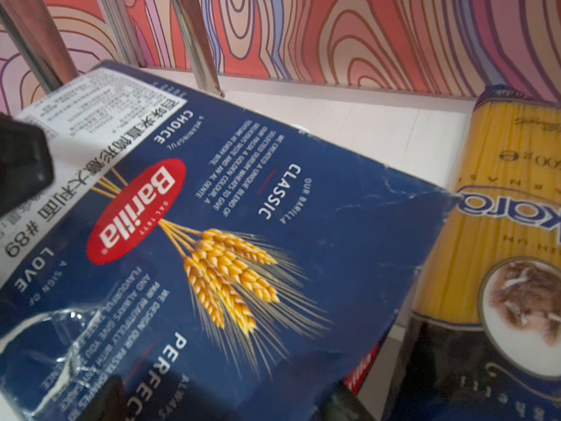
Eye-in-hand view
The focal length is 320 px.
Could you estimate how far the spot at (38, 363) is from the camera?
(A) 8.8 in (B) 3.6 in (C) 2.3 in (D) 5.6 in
B
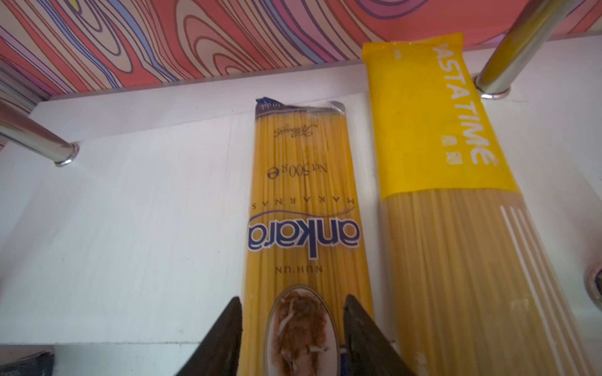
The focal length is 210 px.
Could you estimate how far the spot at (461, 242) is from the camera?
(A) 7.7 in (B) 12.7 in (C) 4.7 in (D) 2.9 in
C
